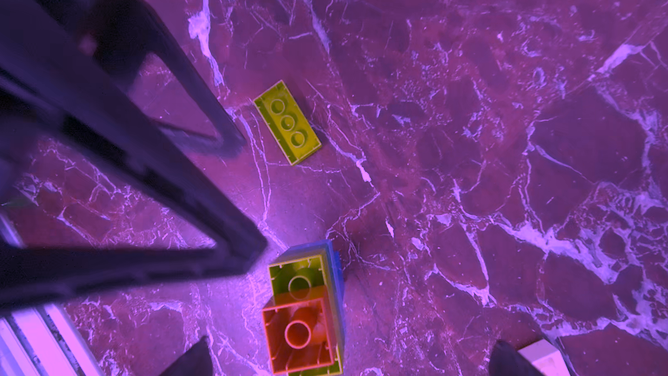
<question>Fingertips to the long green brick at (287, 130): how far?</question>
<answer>roughly 192mm</answer>
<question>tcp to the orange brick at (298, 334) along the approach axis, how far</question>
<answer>The orange brick at (298, 334) is 36mm ahead.</answer>
